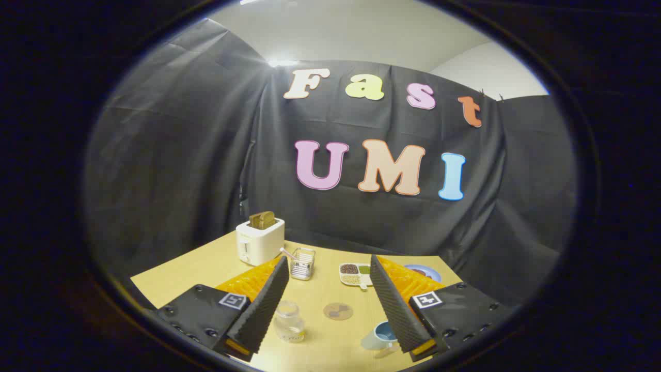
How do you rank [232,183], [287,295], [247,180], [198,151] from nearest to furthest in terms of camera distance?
1. [287,295]
2. [198,151]
3. [232,183]
4. [247,180]

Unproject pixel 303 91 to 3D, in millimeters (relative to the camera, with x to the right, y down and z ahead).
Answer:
(-203, -754, 907)

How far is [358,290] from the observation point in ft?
1.527

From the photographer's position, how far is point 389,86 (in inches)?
33.47

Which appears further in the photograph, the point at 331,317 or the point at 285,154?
the point at 285,154

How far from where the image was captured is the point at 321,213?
0.929 meters

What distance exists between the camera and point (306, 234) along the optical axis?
3.102 ft

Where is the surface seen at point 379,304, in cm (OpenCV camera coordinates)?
(13.7, 39.2, 39.8)

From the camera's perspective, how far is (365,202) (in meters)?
0.896

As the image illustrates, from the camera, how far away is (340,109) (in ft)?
2.920

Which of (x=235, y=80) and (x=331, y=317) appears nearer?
(x=331, y=317)

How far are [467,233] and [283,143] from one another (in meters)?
1.320

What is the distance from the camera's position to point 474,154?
0.799 meters

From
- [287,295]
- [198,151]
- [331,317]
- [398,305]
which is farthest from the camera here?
[198,151]

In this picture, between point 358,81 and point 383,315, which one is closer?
point 383,315

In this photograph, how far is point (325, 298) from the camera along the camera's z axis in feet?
1.355

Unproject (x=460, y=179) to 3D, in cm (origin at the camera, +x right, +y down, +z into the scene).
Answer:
(76.1, -9.1, 82.3)

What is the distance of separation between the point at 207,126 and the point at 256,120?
0.353 meters

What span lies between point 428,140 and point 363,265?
845mm

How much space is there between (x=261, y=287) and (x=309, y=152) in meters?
0.903

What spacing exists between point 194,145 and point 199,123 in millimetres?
129

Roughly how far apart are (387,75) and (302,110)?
656 mm

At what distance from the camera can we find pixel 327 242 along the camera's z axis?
3.058ft
